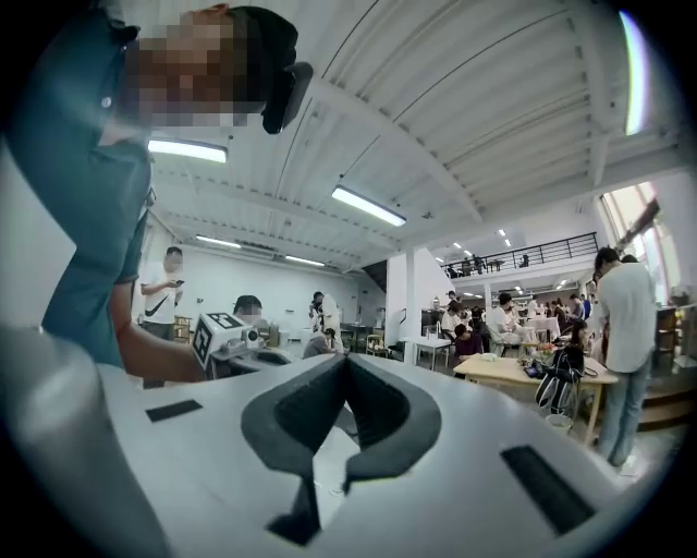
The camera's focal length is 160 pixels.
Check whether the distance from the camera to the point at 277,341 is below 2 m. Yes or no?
No
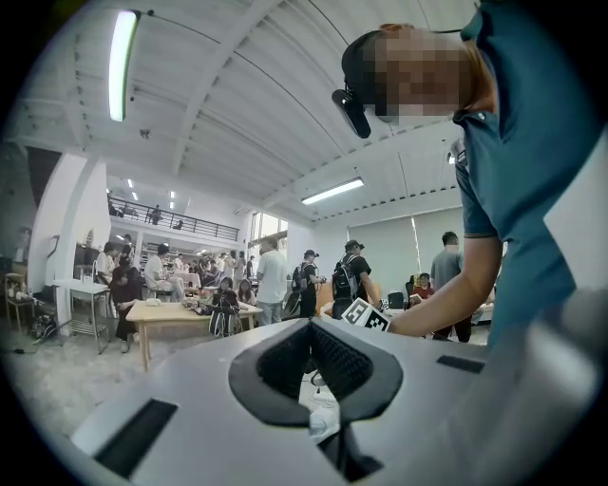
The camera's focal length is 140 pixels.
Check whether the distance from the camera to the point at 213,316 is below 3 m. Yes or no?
Yes
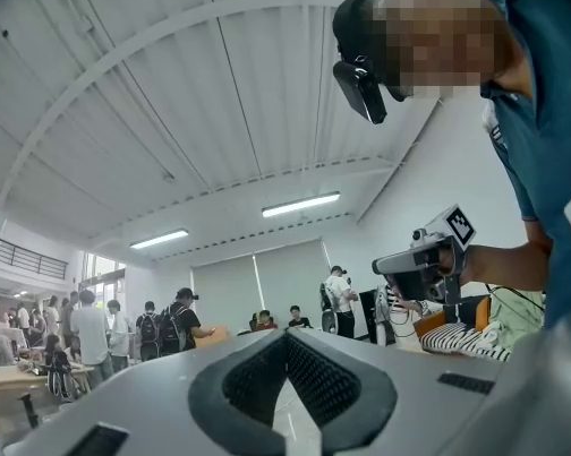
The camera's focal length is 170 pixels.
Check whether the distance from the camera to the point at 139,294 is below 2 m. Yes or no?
No
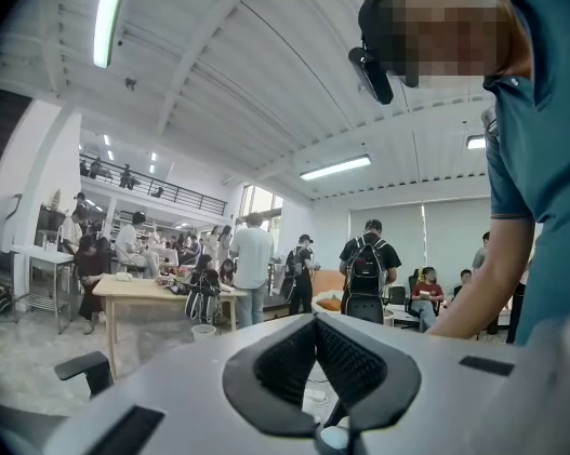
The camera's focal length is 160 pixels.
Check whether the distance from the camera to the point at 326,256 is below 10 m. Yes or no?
Yes
